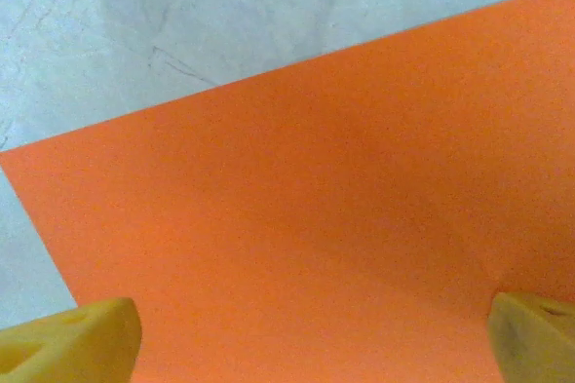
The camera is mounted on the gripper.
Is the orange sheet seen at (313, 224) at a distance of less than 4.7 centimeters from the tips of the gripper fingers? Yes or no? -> yes
